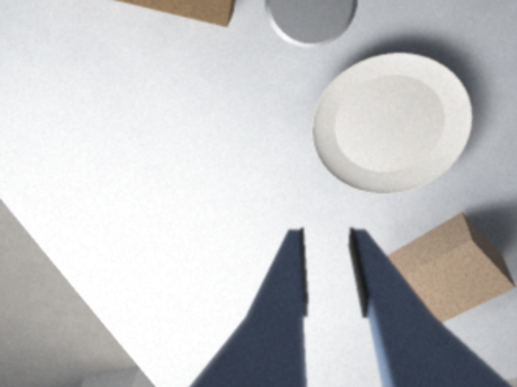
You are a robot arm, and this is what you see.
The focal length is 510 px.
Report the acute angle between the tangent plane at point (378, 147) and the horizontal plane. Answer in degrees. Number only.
0
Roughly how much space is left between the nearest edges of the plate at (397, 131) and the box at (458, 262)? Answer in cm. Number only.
6.8
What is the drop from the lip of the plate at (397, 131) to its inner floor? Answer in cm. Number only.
0.9
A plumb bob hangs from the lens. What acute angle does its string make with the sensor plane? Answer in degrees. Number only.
54
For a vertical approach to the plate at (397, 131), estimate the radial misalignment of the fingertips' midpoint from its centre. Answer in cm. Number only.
19.9
